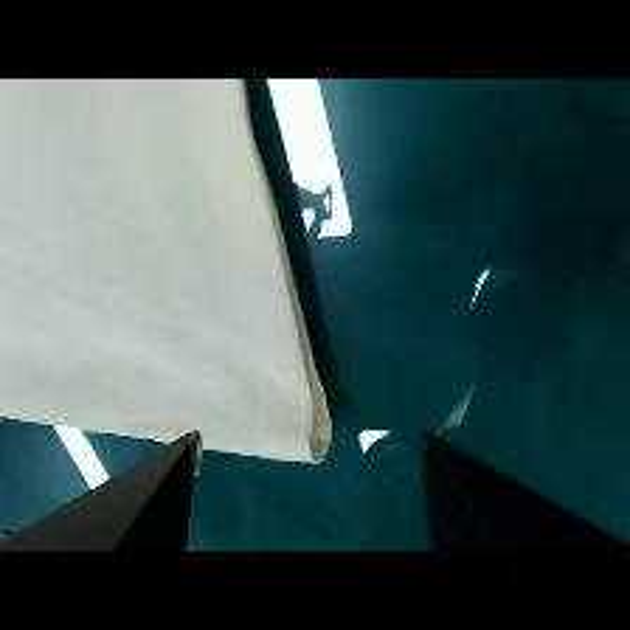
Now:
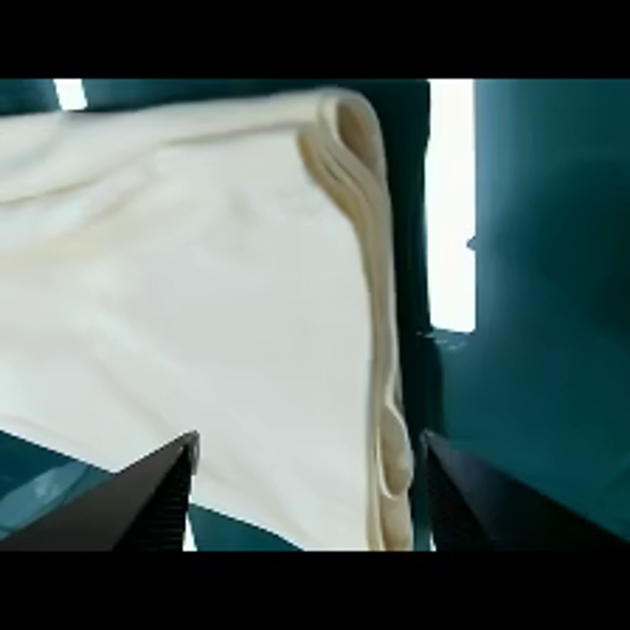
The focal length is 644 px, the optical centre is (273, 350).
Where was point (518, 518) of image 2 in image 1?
on the gripper
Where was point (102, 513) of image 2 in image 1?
on the gripper
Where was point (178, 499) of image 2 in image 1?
on the gripper
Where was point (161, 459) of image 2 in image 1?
on the gripper
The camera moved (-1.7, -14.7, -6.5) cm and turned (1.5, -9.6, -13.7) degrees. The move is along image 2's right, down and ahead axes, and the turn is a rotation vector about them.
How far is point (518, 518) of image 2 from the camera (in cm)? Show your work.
Match in image 1: it moves with the camera, so can't triangulate
Depth ~ 11.5 cm
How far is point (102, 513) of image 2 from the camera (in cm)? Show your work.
Match in image 1: it moves with the camera, so can't triangulate
Depth ~ 11.7 cm
